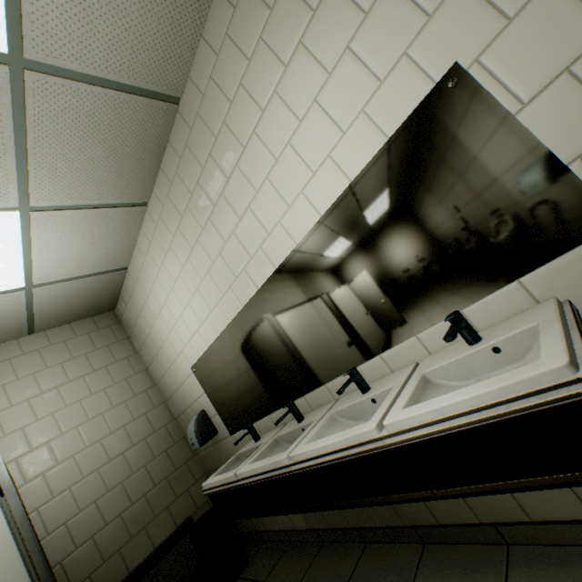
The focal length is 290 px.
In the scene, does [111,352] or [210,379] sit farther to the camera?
[111,352]

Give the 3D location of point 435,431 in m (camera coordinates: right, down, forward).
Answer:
(0.46, 0.45, 0.93)

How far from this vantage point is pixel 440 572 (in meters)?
1.55

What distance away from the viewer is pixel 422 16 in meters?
1.13

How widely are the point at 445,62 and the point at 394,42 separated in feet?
0.78

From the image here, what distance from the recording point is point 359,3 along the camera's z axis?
4.09ft

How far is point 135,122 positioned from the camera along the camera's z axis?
2.01m

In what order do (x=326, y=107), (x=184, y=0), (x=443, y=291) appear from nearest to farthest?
(x=443, y=291), (x=326, y=107), (x=184, y=0)

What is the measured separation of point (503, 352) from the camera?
1.08 metres

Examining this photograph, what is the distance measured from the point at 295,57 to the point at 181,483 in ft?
13.4

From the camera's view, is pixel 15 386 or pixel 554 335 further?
pixel 15 386

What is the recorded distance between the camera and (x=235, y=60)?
1.71m

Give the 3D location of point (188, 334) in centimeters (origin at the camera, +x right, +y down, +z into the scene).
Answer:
(-103, 43, 292)

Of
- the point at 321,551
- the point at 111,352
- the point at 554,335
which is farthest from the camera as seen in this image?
the point at 111,352

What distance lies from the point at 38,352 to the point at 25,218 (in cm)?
191

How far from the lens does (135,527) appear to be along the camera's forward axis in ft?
9.65

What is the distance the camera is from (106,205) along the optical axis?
2.47 meters

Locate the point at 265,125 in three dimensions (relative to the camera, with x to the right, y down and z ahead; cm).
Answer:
(-15, -97, 170)

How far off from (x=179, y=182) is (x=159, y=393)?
2.72 meters

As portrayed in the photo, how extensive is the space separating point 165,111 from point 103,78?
16.8 inches

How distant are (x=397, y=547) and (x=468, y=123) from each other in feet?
7.96

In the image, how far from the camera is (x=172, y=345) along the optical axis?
127 inches

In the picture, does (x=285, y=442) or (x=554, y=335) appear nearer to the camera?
(x=554, y=335)
